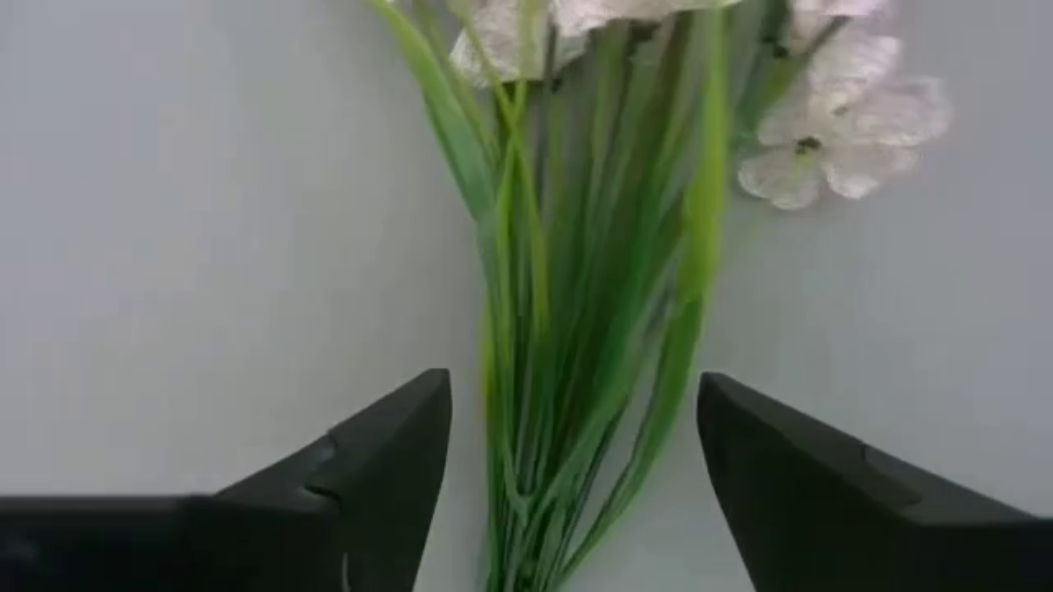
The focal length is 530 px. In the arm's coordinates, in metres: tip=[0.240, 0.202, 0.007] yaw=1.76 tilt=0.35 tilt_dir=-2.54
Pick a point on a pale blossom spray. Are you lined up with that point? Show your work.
Pale blossom spray: pixel (575, 282)
Going straight down, the gripper lands at: (581, 388)
Gap right in the image ≈ -0.002 m
Gap up in the image ≈ 0.022 m
Image right, in the arm's axes = (cos(yaw), sin(yaw)) = (cos(1.76), sin(1.76)) = (-0.188, 0.982)
Image up, in the arm's axes = (-sin(yaw), cos(yaw)) = (-0.982, -0.188)
Move = gap right × image right + gap up × image up = -0.002 × (-0.188, 0.982) + 0.022 × (-0.982, -0.188) = (-0.021, -0.006) m
New position = tip + move = (0.240, 0.202) + (-0.021, -0.006) = (0.219, 0.196) m
Length of the move = √((-0.021)² + (-0.006)²) = 0.022 m
Lined up (within 0.02 m)? 0.022 ≥ 0.02, so no
